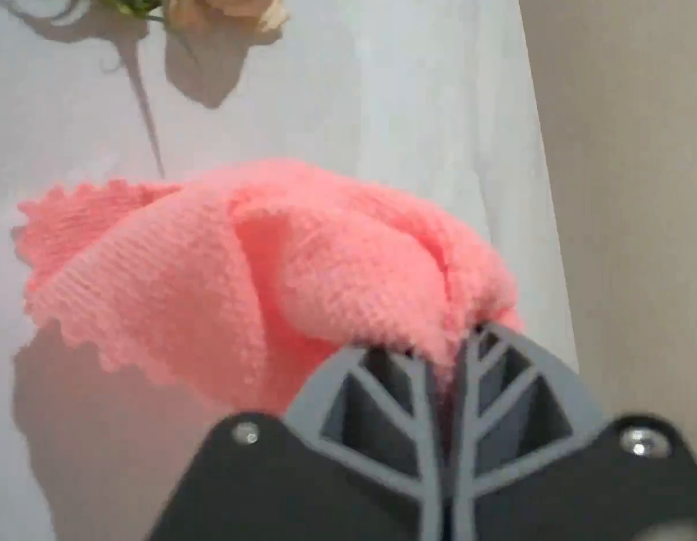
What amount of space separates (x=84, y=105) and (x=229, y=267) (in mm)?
82

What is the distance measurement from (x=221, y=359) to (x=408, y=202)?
0.051 m

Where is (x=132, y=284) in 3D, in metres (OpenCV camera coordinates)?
(-0.047, 0.003, 0.129)

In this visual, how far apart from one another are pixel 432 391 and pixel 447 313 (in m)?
0.018

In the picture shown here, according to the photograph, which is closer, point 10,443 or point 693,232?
point 10,443

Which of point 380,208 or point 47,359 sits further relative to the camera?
point 47,359

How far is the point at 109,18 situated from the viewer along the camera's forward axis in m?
0.169

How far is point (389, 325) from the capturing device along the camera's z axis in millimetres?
103

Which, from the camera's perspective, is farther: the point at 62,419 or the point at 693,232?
the point at 693,232

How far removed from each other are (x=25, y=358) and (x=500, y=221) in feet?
1.504

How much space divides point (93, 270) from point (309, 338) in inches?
2.11

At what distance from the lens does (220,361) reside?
0.406ft

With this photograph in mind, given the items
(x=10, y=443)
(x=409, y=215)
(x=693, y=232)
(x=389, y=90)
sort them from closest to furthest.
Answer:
(x=409, y=215), (x=10, y=443), (x=389, y=90), (x=693, y=232)

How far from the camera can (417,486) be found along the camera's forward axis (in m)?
0.073

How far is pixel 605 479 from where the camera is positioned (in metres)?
0.064

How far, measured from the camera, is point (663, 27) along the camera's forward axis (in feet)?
2.436

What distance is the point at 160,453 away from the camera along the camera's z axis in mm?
184

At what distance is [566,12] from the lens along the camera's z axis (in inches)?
31.41

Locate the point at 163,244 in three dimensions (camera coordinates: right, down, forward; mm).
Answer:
(-40, -5, 126)

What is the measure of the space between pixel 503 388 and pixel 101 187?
0.387 ft

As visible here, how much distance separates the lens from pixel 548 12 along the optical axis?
81.0cm

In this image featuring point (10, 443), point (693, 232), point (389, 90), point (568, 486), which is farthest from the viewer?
point (693, 232)

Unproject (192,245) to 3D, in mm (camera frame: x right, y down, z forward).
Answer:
(-33, -5, 122)
